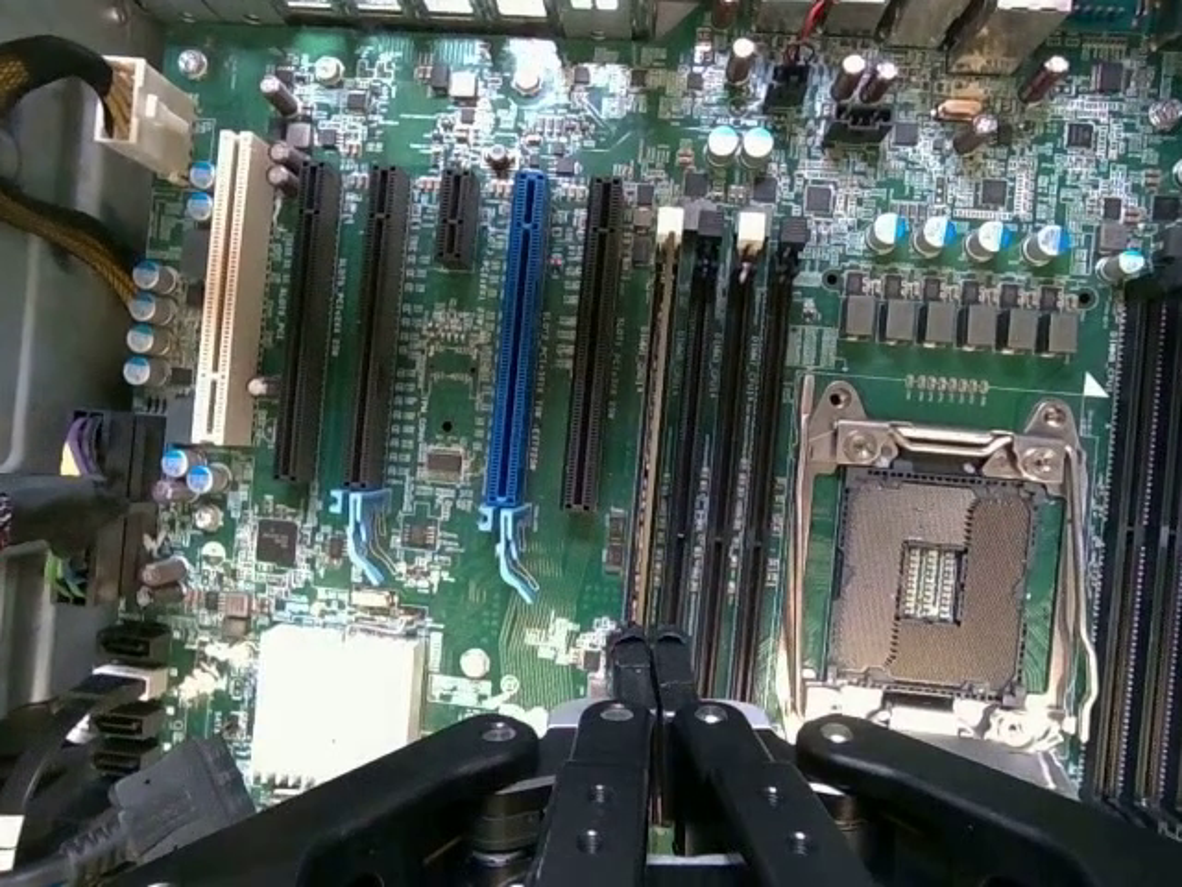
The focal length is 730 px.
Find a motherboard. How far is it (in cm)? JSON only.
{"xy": [724, 328], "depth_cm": 19.6}
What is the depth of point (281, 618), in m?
0.210
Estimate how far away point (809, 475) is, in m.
0.194
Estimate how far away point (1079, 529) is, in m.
0.187
